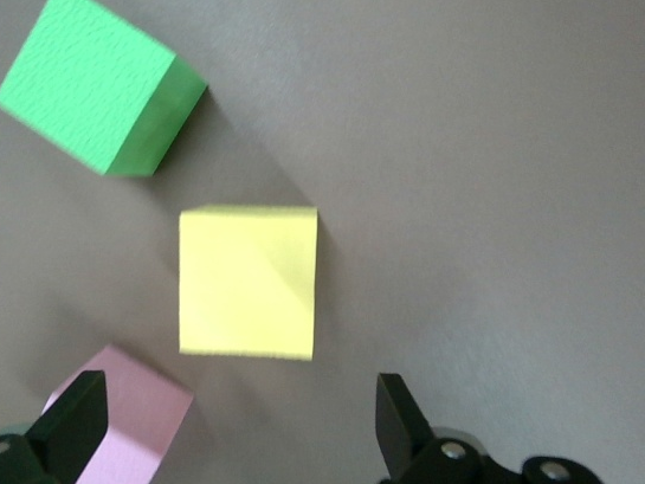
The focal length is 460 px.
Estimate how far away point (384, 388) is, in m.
0.138
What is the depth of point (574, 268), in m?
0.244
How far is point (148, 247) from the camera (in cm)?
26.4
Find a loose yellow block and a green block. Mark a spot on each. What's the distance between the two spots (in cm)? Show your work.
Loose yellow block: pixel (249, 282), depth: about 20.0 cm
Green block: pixel (95, 77), depth: about 19.4 cm
Offset in the image plane: about 10.9 cm
Depth offset = 20.0 - 19.4 = 0.6 cm
Total distance = sqrt(offset in the image plane^2 + depth offset^2) = sqrt(10.9^2 + 0.6^2) = 10.9 cm
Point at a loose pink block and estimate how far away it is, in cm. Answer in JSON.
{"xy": [126, 426], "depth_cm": 22.1}
